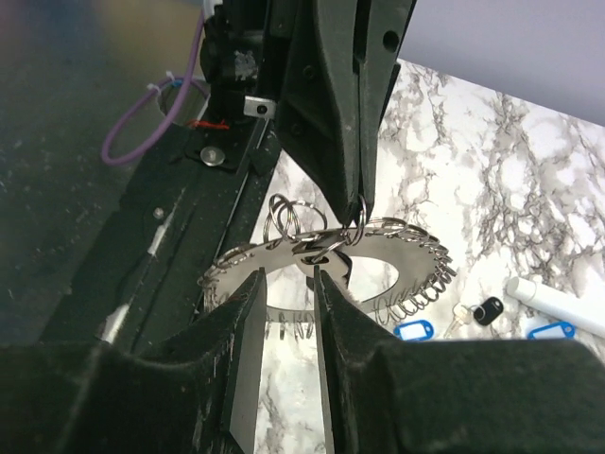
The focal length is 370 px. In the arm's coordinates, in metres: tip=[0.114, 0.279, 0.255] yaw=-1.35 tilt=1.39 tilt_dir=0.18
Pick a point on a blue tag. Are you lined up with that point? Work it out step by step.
Blue tag: pixel (414, 331)
Going straight down, the gripper lands at: (242, 373)
Error right in the picture ≈ 0.184 m
Error up in the picture ≈ 0.046 m
Picture right, in the arm's axes = (cos(yaw), sin(yaw)) = (cos(-1.35), sin(-1.35)) = (0.219, -0.976)
Picture up, in the arm's axes = (-sin(yaw), cos(yaw)) = (0.976, 0.219)
Move = error right × picture right + error up × picture up = 0.184 × (0.219, -0.976) + 0.046 × (0.976, 0.219) = (0.085, -0.170) m
Goal = tip + move = (0.114, 0.279) + (0.085, -0.170) = (0.199, 0.109) m
Length of the move = √(0.085² + (-0.170)²) = 0.190 m
Lined up (within 0.02 m)? 0.190 ≥ 0.02, so no
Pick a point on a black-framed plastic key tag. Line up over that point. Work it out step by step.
Black-framed plastic key tag: pixel (486, 312)
Going straight down, the gripper lands at: (242, 373)
Error right in the picture ≈ 0.279 m
Error up in the picture ≈ 0.072 m
Picture right, in the arm's axes = (cos(yaw), sin(yaw)) = (cos(-1.35), sin(-1.35)) = (0.219, -0.976)
Picture up, in the arm's axes = (-sin(yaw), cos(yaw)) = (0.976, 0.219)
Move = error right × picture right + error up × picture up = 0.279 × (0.219, -0.976) + 0.072 × (0.976, 0.219) = (0.131, -0.257) m
Goal = tip + move = (0.114, 0.279) + (0.131, -0.257) = (0.245, 0.022) m
Length of the move = √(0.131² + (-0.257)²) = 0.288 m
Lined up already (within 0.02 m)? 0.288 ≥ 0.02, so no
